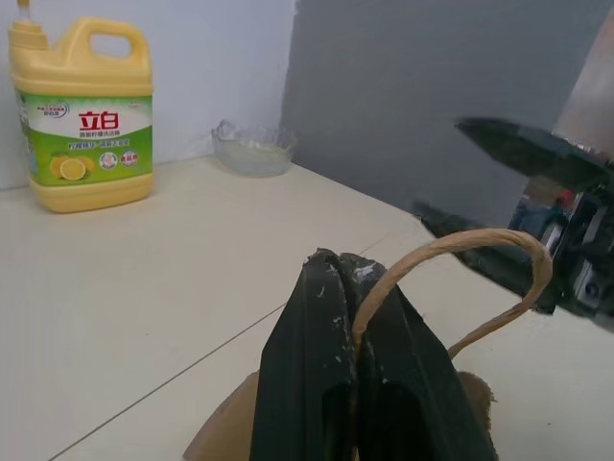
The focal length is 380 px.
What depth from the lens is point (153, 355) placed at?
11.91 inches

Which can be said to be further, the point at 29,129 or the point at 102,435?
the point at 29,129

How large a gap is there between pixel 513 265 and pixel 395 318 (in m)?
0.126

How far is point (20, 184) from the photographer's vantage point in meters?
0.504

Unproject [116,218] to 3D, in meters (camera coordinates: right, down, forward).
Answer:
(-0.243, -0.018, 0.481)

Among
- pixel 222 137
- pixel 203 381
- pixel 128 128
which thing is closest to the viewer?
pixel 203 381

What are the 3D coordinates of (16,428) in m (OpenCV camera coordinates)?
(-0.182, 0.124, 0.236)

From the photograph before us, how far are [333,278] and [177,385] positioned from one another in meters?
0.251

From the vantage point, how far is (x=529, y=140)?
17.8 cm

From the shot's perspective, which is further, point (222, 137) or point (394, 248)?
point (222, 137)

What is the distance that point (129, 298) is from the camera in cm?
35.6

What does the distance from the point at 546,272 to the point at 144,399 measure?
27.4 centimetres

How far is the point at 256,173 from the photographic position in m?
0.696

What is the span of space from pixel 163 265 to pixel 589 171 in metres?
0.379

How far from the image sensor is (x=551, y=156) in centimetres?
17.9

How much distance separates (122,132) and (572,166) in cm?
46.2

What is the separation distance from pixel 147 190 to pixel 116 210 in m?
0.054

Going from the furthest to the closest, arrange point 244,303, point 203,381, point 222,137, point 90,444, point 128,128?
1. point 222,137
2. point 128,128
3. point 244,303
4. point 203,381
5. point 90,444

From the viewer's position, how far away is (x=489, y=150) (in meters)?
0.203

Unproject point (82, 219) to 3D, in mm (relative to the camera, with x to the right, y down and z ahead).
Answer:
(-279, -16, 466)

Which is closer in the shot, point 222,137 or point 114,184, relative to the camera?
point 114,184

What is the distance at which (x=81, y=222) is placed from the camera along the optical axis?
459 millimetres

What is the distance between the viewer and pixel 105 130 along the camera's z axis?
44.5cm
